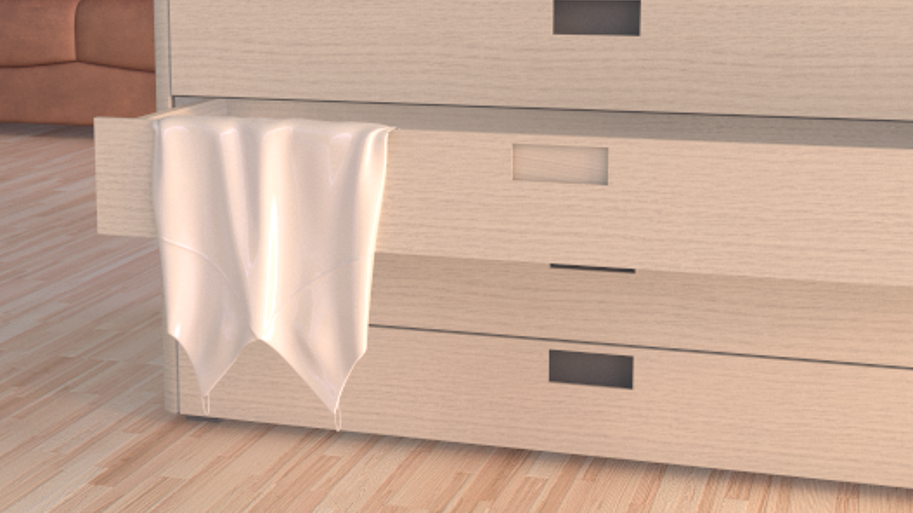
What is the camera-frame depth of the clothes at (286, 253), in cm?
178.5
